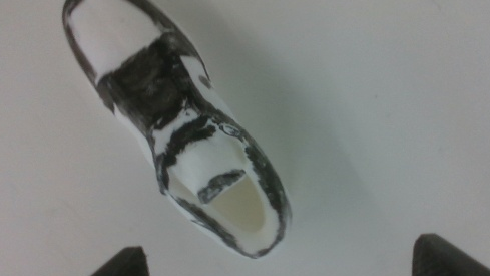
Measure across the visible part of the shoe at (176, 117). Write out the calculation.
Real span ≈ 4.5 cm
Edge pixels: (139, 143), (215, 91)
Span in the image = sqrt((215 - 139)^2 + (143 - 91)^2) = 92 px
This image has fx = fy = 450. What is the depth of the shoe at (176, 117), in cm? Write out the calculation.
Depth = focal length * real span / span in the image = 450 * 4.5 / 92 = 22.0 cm
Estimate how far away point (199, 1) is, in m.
0.264
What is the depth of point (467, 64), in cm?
28.9
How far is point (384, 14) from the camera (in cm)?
27.9
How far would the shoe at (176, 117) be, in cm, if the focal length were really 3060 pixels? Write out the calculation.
Depth = focal length * real span / span in the image = 3060 * 4.5 / 92 = 149.7 cm
